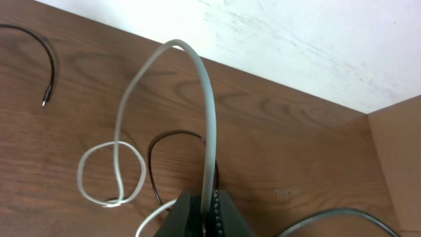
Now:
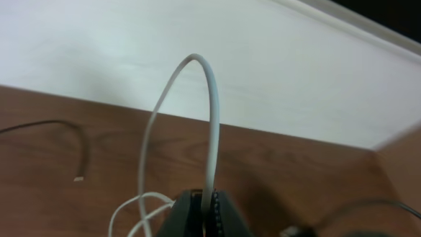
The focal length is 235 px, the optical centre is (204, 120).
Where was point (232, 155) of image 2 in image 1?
[225, 99]
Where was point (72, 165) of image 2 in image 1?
[35, 86]
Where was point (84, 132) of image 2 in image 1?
[52, 47]
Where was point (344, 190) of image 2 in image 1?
[332, 150]
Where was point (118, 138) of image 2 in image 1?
[95, 61]
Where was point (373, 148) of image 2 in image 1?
[367, 112]
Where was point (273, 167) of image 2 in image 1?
[267, 118]
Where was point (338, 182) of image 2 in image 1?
[328, 141]
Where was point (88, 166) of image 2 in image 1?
[56, 90]
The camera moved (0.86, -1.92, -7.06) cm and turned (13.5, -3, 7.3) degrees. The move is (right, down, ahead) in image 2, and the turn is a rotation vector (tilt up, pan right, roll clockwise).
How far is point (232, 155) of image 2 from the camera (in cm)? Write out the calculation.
In image 1: (225, 99)
Lens distortion: small
With the camera's turn undone = (225, 99) rotated by (-13.5, 3, -7.3) degrees = (238, 151)
Shift in x = 238 - 232 = 6 px, too small to triangulate
Depth by eye ≈ 62.9 cm
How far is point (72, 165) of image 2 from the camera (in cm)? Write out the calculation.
In image 1: (35, 86)
Lens distortion: small
With the camera's turn undone = (35, 86) rotated by (-13.5, 3, -7.3) degrees = (53, 162)
Shift in x = 53 - 72 = -19 px
Pixels from centre = 53 - 204 = -151 px
Depth = (focal length · move right - pixels from centre · move ahead) / shift = (235 · 0.86 - (-151) · (-7.06)) / (-19) = (202.1 - 1066.06) / (-19) = -863.96 / (-19) = 45.5 cm
